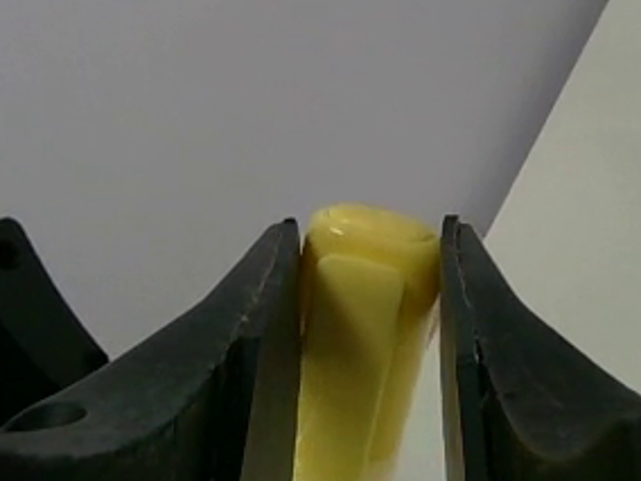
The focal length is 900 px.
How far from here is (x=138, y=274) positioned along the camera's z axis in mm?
582

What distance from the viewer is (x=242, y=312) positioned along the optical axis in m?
0.11

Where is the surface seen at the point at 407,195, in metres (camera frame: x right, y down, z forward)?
(0.061, -0.032, 0.615)

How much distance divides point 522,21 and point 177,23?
238 millimetres

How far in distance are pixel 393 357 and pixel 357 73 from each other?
459 mm

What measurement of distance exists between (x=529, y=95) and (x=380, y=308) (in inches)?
20.10

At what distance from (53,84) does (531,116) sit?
0.32 m

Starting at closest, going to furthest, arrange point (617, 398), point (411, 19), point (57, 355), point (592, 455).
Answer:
1. point (592, 455)
2. point (617, 398)
3. point (57, 355)
4. point (411, 19)

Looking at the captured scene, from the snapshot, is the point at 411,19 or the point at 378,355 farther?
the point at 411,19

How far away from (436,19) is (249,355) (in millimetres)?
529

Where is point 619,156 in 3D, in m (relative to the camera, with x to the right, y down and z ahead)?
(0.175, -0.049, 0.507)

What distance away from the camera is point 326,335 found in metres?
0.15

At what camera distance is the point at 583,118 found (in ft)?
1.83

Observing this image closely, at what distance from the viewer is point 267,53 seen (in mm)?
570

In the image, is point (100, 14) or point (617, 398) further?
point (100, 14)

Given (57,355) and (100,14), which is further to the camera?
(100,14)

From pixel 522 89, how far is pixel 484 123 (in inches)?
1.49

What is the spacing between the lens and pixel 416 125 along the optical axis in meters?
0.60

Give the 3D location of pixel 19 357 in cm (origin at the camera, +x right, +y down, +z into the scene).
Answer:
(-6.1, 2.3, 19.3)

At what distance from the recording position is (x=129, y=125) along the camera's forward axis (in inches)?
22.03

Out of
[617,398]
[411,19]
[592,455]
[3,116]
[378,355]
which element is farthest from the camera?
[411,19]

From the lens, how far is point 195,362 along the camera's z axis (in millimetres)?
94

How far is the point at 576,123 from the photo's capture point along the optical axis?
56.5 cm
